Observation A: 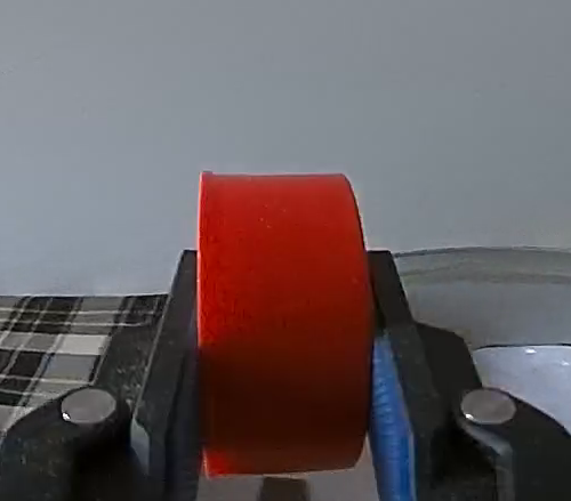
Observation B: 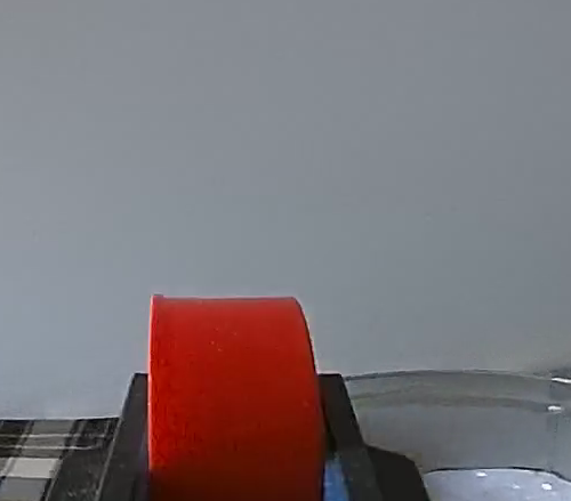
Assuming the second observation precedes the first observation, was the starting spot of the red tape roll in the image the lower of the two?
Yes.
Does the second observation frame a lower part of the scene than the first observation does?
No.
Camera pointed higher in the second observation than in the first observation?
Yes.
